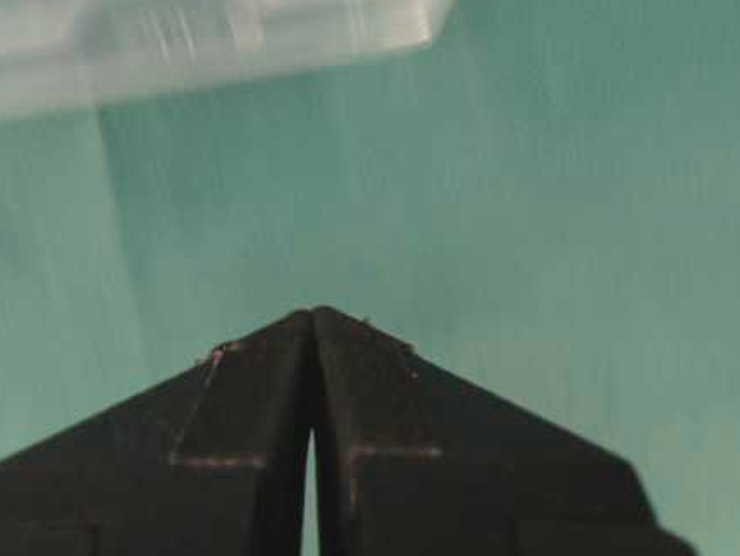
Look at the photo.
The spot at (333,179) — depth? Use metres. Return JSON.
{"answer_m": 0.207}

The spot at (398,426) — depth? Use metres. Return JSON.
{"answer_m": 0.098}

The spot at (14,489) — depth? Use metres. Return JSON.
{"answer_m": 0.083}

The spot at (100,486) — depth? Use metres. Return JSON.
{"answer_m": 0.085}

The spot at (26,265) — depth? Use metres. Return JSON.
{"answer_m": 0.200}

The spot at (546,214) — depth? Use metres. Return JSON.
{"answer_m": 0.218}

